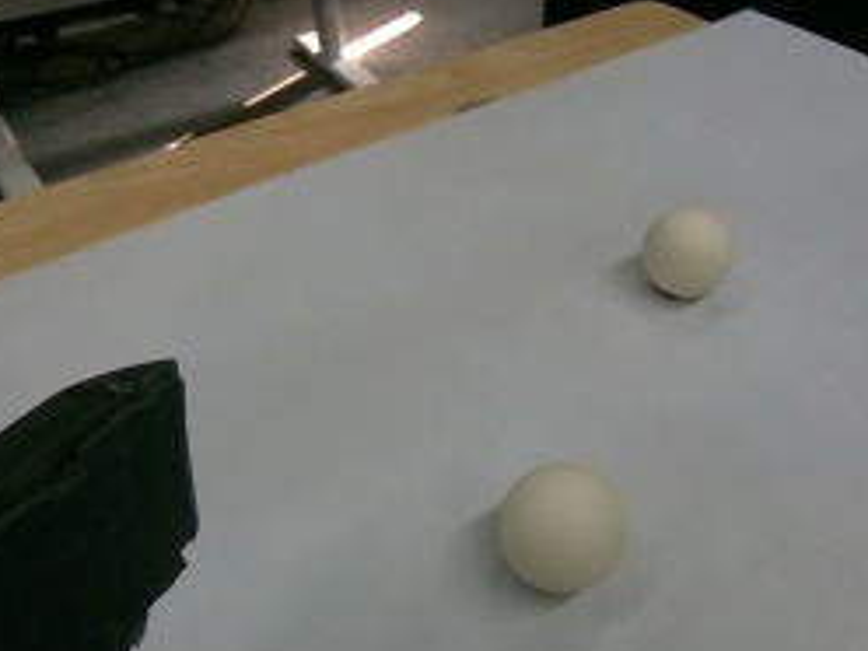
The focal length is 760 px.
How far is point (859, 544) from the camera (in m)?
0.262
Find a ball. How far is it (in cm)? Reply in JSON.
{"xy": [561, 512], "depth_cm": 22.3}
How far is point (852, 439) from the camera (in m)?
0.295
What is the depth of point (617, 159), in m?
0.431
